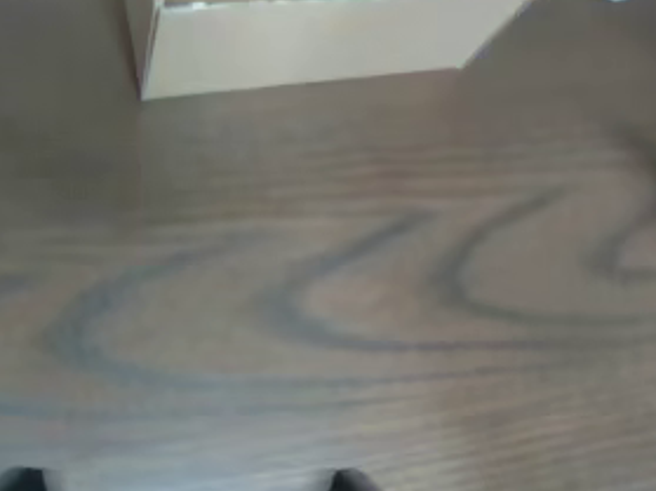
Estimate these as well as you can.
point 248,34 vs point 574,254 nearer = point 248,34
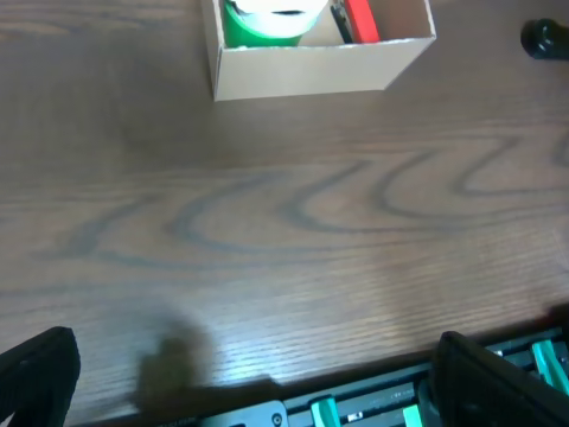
point 471,19 vs point 210,42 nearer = point 210,42
